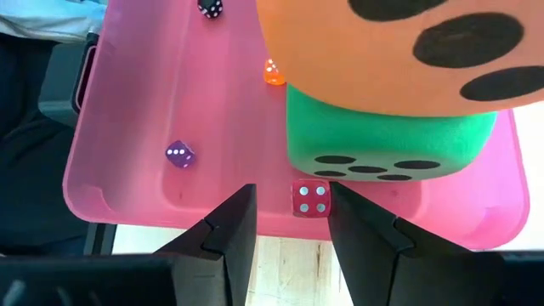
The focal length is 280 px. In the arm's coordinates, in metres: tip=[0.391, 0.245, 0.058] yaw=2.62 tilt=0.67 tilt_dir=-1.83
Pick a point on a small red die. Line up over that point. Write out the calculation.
Small red die: pixel (310, 190)
Where the gripper would land: (297, 199)
Gap right in the picture ≈ 0.006 m
Gap up in the picture ≈ 0.002 m
Picture right, in the arm's axes = (cos(yaw), sin(yaw)) = (cos(2.62), sin(2.62)) = (-0.867, 0.498)
Picture up, in the arm's axes = (-sin(yaw), cos(yaw)) = (-0.498, -0.867)
Move = gap right × picture right + gap up × picture up = 0.006 × (-0.867, 0.498) + 0.002 × (-0.498, -0.867) = (-0.006, 0.001) m
Target = tip + move = (0.391, 0.245) + (-0.006, 0.001) = (0.385, 0.246) m
Distance to move = √((-0.006)² + 0.001²) = 0.006 m
Already lined up (within 0.02 m)? 0.006 < 0.02, so yes
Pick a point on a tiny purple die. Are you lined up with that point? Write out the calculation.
Tiny purple die: pixel (180, 154)
Where the gripper would land: (297, 199)
Gap right in the picture ≈ -0.080 m
Gap up in the picture ≈ 0.035 m
Picture right, in the arm's axes = (cos(yaw), sin(yaw)) = (cos(2.62), sin(2.62)) = (-0.867, 0.498)
Picture up, in the arm's axes = (-sin(yaw), cos(yaw)) = (-0.498, -0.867)
Move = gap right × picture right + gap up × picture up = -0.080 × (-0.867, 0.498) + 0.035 × (-0.498, -0.867) = (0.052, -0.070) m
Target = tip + move = (0.391, 0.245) + (0.052, -0.070) = (0.443, 0.175) m
Distance to move = √(0.052² + (-0.070)²) = 0.087 m
Lined up (within 0.02 m)? 0.087 ≥ 0.02, so no
